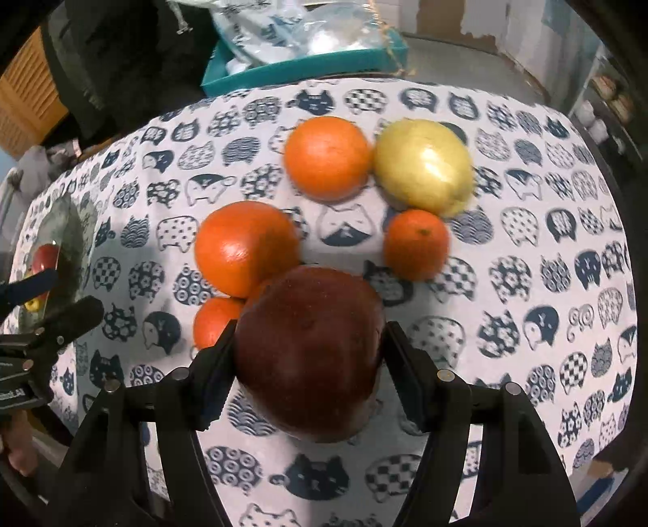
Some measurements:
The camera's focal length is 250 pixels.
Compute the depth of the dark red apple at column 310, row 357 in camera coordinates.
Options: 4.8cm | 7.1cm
7.1cm
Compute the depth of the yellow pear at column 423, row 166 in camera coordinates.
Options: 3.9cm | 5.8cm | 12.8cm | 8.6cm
12.8cm
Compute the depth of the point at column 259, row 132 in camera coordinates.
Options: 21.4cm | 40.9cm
21.4cm
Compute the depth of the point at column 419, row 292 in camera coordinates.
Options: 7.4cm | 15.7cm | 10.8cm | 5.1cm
15.7cm
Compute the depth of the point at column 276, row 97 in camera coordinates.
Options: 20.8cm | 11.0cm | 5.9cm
20.8cm
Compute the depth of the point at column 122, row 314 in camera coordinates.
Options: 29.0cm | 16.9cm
16.9cm
